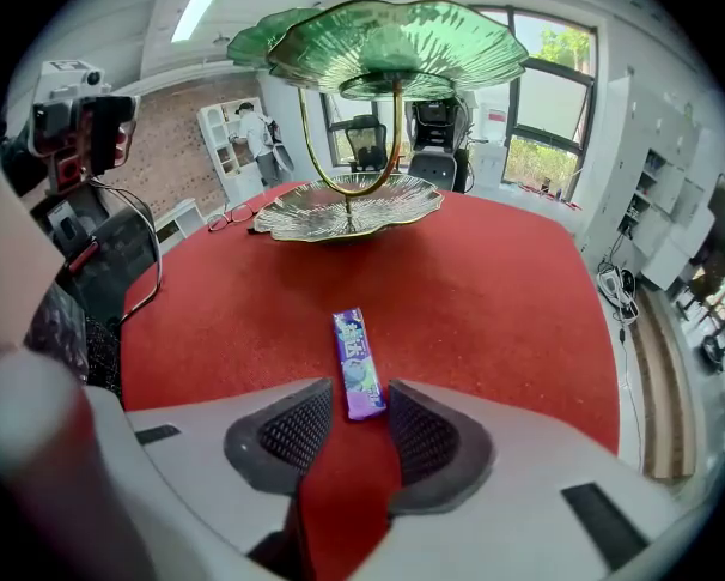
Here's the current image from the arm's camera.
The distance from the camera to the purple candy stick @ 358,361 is 4.3 inches.
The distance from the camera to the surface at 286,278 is 7.6 inches.
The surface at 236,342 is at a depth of 5.5 inches.
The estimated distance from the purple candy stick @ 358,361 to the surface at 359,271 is 3.9 inches.
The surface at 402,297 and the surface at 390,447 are 4.4 inches apart.
